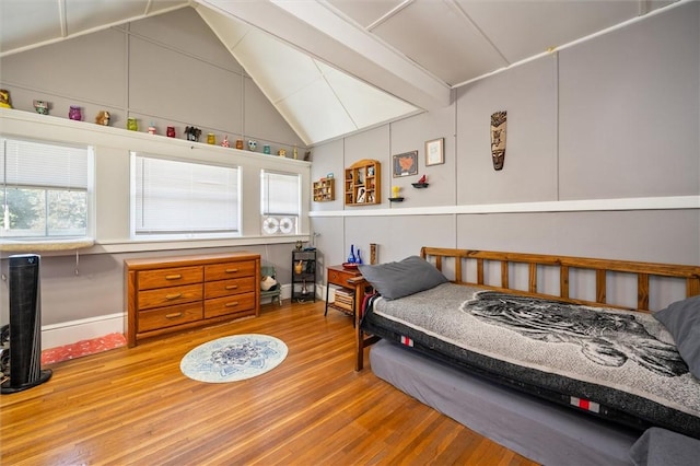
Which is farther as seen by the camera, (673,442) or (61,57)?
(61,57)

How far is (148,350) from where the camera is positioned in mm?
2674

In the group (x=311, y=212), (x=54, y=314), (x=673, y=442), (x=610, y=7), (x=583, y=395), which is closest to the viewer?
(x=673, y=442)

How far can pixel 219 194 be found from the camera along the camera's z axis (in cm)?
378

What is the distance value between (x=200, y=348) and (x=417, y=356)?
2057 mm

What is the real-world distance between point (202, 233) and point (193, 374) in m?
1.93

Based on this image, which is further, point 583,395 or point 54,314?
point 54,314

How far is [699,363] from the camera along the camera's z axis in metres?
1.11

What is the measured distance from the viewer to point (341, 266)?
365 centimetres

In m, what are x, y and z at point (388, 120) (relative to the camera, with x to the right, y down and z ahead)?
(0.47, -1.36, 3.39)

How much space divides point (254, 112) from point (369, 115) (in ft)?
5.67

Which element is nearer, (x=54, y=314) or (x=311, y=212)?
(x=54, y=314)

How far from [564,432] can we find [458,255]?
162 cm

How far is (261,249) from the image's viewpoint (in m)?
4.17

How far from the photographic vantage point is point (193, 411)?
1.83m

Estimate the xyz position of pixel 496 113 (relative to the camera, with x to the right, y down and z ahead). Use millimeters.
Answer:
(1342, -1101, 2566)

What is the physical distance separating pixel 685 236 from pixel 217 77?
4.81 metres

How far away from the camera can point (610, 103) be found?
6.66 ft

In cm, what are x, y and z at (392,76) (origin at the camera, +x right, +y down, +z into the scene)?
(35, -131, 234)

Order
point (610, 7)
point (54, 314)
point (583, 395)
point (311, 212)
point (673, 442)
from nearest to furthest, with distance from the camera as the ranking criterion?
point (673, 442), point (583, 395), point (610, 7), point (54, 314), point (311, 212)

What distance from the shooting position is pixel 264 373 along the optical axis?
7.45ft

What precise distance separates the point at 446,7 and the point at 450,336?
224cm

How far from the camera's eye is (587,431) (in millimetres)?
1328
